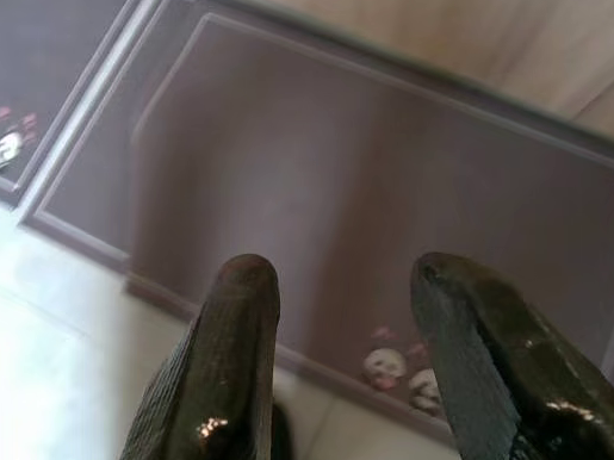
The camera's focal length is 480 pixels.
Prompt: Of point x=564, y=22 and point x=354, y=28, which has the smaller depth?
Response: Point x=564, y=22

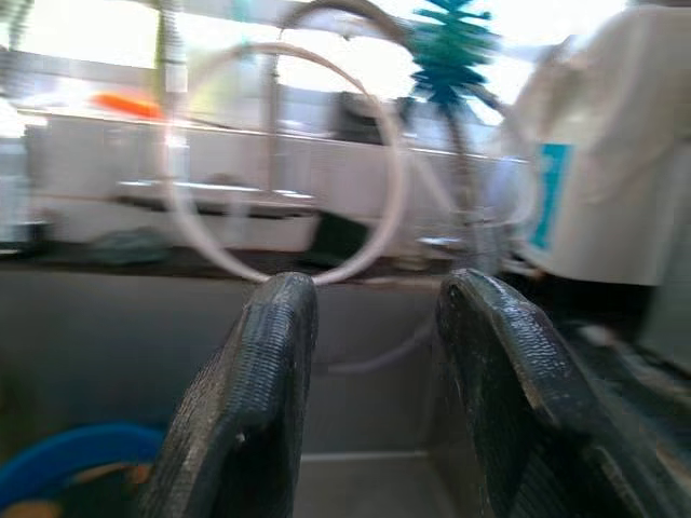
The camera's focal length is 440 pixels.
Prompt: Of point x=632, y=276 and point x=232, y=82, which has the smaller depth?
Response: Point x=632, y=276

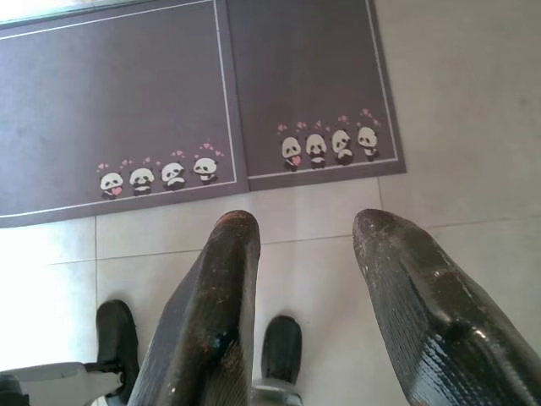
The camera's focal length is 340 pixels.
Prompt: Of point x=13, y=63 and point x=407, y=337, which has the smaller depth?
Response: Point x=407, y=337

